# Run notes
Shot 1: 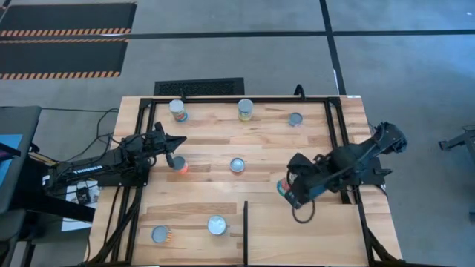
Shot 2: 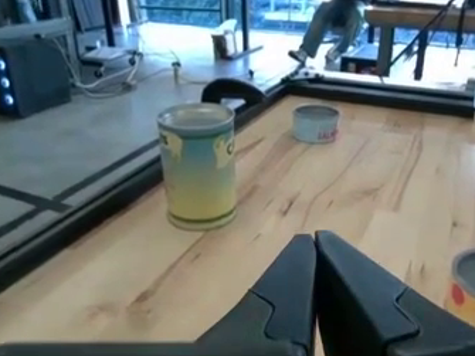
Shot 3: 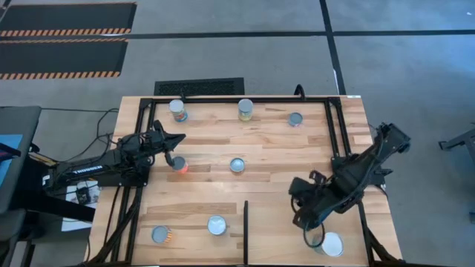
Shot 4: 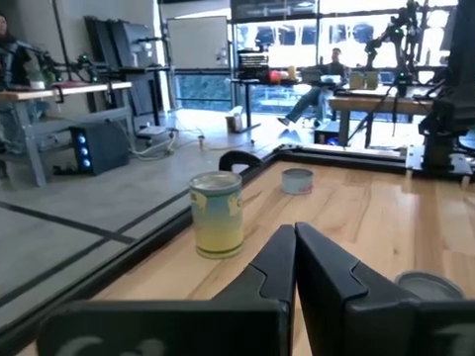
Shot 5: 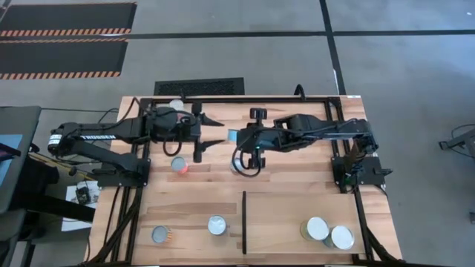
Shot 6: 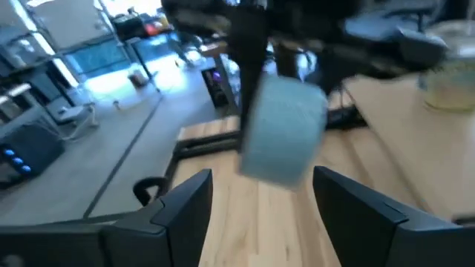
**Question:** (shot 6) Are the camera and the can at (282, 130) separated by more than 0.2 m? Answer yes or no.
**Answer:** no

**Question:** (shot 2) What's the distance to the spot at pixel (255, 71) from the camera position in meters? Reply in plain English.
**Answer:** That's 4.17 m.

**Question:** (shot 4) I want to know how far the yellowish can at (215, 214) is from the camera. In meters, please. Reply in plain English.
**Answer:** Its depth is about 0.40 m.

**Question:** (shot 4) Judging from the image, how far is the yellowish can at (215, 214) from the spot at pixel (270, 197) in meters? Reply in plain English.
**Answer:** I'd say 0.22 m.

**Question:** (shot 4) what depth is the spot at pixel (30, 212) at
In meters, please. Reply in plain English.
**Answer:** The camera is 2.58 m from the spot at pixel (30, 212).

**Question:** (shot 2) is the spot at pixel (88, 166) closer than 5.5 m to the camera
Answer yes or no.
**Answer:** yes

